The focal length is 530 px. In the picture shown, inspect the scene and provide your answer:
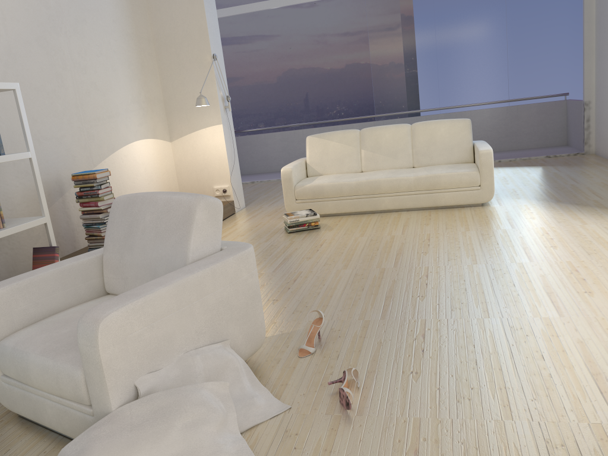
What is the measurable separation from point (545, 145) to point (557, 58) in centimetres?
123

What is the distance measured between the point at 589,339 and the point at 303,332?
1.36 meters

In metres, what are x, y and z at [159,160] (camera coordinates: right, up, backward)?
(-1.70, 0.79, -6.19)

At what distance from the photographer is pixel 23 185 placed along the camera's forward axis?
4.16 m

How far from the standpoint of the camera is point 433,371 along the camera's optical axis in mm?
2260

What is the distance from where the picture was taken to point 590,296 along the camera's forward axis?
2.82 m

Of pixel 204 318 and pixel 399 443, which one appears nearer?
pixel 399 443

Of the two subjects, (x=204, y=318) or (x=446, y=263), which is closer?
(x=204, y=318)

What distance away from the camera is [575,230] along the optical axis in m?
4.06

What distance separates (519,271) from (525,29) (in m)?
5.57

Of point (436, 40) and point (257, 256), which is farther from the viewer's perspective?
point (436, 40)

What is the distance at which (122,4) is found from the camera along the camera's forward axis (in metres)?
5.65

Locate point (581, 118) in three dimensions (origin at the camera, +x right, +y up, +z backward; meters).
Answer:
(4.04, 1.59, -7.67)

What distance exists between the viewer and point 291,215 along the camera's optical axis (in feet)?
16.8

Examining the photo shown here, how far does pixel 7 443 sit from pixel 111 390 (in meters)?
0.70

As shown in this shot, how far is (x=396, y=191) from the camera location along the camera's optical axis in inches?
212

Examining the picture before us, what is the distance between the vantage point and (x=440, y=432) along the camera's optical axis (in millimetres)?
1851

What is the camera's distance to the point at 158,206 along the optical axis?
241cm

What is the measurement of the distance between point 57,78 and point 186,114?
6.18 feet

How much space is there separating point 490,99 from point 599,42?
1.54 meters

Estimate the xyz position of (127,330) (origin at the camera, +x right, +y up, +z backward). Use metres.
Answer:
(-0.62, -0.36, -1.83)

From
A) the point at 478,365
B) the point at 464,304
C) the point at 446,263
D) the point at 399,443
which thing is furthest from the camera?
the point at 446,263

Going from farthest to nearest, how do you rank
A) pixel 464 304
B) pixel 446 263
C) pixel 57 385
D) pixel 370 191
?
pixel 370 191, pixel 446 263, pixel 464 304, pixel 57 385
